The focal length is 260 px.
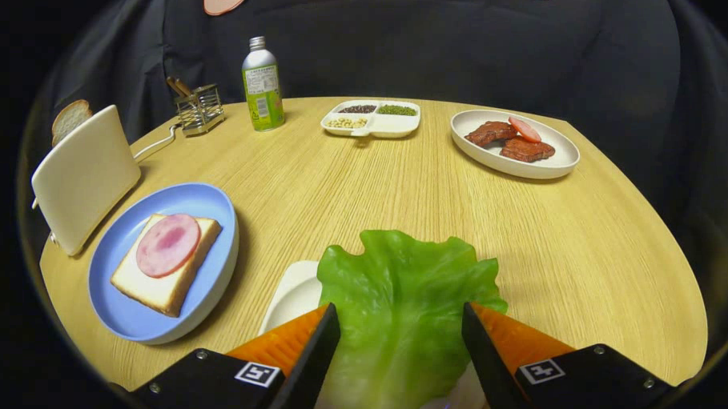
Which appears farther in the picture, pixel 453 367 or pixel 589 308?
pixel 589 308

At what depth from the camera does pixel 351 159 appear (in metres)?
0.34

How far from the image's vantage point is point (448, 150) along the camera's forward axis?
35.0 cm

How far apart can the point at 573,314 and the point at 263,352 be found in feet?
0.67

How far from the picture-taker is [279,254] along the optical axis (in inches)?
8.34

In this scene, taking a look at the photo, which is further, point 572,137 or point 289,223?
point 572,137

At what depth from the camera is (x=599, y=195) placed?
24.0cm

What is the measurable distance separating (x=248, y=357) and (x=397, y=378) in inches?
3.01

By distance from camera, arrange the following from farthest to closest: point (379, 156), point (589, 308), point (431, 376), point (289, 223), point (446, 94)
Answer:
point (446, 94), point (379, 156), point (289, 223), point (589, 308), point (431, 376)

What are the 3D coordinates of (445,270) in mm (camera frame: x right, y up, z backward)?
(51, -49, -158)

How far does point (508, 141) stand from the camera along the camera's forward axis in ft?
1.09

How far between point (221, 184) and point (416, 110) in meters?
0.36

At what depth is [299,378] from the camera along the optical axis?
0.07 meters

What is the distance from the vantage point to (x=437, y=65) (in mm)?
541

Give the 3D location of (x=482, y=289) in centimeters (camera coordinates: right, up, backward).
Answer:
(7.4, -6.3, -14.7)

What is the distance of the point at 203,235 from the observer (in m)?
0.20

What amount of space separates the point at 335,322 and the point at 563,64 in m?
0.75

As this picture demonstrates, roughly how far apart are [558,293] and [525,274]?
0.04 meters

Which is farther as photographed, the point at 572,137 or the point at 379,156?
the point at 572,137

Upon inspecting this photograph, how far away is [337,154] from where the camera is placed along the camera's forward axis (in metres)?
0.35

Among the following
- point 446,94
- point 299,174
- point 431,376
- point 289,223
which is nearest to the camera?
point 431,376

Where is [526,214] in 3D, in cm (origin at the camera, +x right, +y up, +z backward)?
(16.3, -1.2, -22.9)

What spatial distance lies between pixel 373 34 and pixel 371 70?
0.377ft
